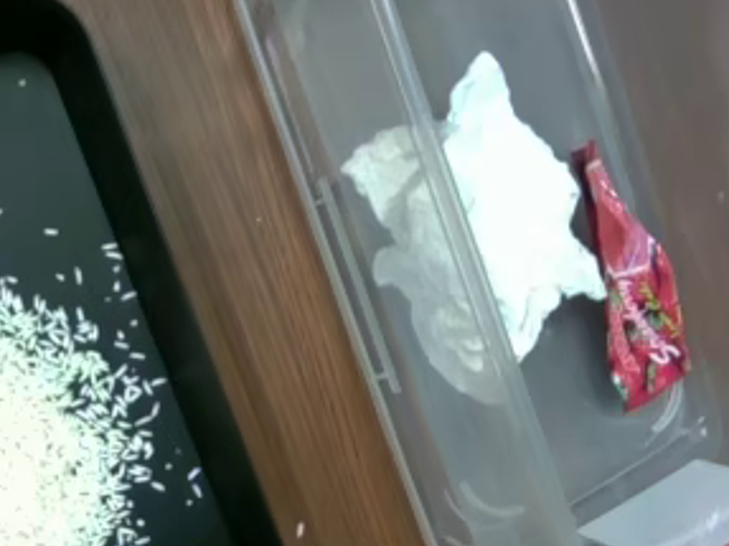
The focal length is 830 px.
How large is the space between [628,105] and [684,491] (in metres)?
0.20

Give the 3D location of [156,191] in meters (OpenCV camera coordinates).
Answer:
(-0.089, -0.034, 0.349)

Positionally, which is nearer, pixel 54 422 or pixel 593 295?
pixel 54 422

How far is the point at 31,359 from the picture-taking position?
0.32m

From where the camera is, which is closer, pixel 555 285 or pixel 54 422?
pixel 54 422

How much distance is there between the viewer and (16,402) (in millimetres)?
312

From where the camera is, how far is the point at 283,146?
37.8cm

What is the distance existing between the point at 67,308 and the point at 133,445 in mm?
63

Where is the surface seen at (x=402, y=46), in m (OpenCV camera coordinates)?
(0.012, -0.075, 0.286)

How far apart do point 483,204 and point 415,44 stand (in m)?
0.09

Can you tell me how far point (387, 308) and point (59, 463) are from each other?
16.0 centimetres

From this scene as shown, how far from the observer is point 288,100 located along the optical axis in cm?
37.8

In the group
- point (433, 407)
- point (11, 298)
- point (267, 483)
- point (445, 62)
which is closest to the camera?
point (11, 298)

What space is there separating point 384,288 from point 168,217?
0.337 ft

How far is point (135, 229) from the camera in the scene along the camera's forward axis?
1.094ft

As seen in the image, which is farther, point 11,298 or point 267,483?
point 267,483

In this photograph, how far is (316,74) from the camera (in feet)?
1.23

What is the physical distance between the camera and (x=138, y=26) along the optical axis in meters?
0.35

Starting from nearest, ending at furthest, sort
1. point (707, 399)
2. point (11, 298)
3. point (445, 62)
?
point (11, 298) → point (445, 62) → point (707, 399)

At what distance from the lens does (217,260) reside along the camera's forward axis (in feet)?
1.18

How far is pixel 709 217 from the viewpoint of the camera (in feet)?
1.41

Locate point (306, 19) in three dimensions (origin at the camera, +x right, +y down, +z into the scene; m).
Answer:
(-0.027, -0.109, 0.367)

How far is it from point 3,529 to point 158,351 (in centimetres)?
9.4
